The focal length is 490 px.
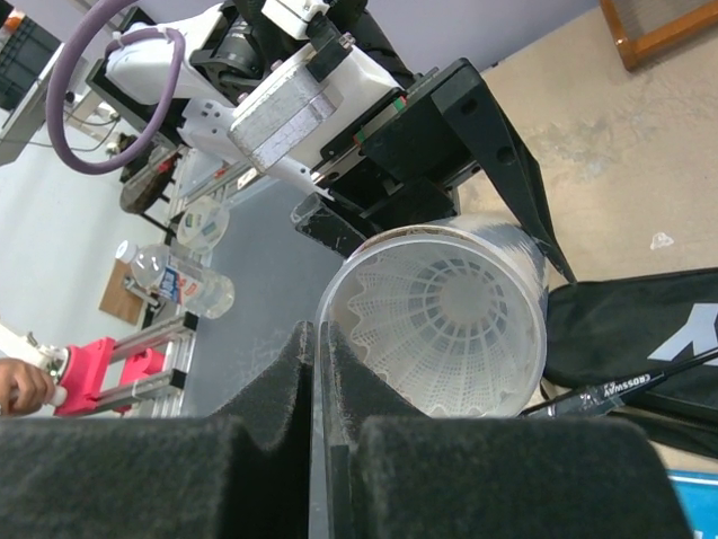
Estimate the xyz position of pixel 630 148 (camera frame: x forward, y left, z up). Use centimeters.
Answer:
(50.0, -26.6, 11.9)

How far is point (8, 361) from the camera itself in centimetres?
85.4

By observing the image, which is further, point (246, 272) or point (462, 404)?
point (246, 272)

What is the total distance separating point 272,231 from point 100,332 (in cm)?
218.5

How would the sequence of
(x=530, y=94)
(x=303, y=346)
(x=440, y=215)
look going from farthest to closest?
(x=530, y=94) → (x=440, y=215) → (x=303, y=346)

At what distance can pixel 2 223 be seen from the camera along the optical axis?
2316mm

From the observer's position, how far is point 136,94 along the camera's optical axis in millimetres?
470

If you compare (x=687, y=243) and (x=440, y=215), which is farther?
(x=687, y=243)

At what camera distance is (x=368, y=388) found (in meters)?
0.091

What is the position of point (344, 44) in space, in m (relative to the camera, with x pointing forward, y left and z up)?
(0.186, 0.006, 0.085)

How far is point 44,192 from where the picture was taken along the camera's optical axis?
2522mm

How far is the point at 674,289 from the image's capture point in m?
0.411

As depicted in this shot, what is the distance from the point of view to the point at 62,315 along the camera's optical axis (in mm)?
2435

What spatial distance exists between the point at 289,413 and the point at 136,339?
0.971 meters

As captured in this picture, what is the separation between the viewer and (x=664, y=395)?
375mm

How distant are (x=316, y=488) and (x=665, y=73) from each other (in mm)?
574

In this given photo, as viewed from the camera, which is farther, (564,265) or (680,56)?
(680,56)

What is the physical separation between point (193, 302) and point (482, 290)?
0.684 m

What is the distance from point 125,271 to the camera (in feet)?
9.124

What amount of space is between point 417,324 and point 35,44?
3.344 m

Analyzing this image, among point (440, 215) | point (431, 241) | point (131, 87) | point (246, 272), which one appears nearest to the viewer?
point (431, 241)

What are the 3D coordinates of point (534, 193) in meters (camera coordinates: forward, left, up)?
(0.262, -0.091, 0.039)

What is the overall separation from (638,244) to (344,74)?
35.5cm
